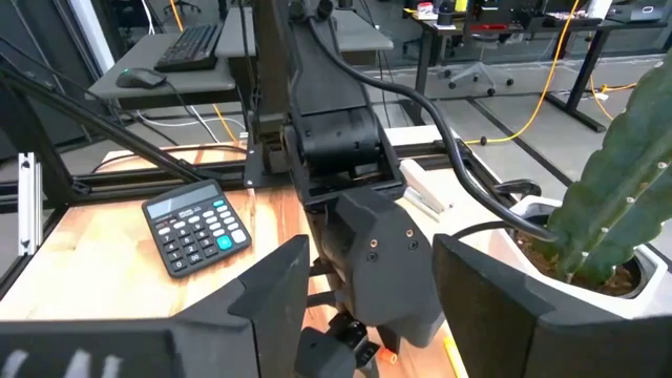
Query: From where the camera stands, is the surface at column 418, row 296 or the surface at column 103, row 37 closer?
Result: The surface at column 418, row 296.
Query: Checking: how far is the surface at column 86, row 53 from my camera right now?
Result: Around 2.6 m.
Query: Looking at this photo, is the surface at column 103, row 57 or the surface at column 322, row 44 farther from where the picture was taken?
Result: The surface at column 103, row 57.
Query: Kindly provide the distance between the surface at column 402, row 297 and the surface at column 86, row 53.
Result: Around 3.3 m.
Query: Camera-to-surface at column 402, row 297 range?
Result: Around 0.2 m.
Query: What's the depth of the surface at column 518, row 175 in this frame?
Result: Around 2.1 m.
Query: What's the straight distance from the surface at column 103, row 57 over to the surface at column 322, row 44?
Result: Around 3.5 m.
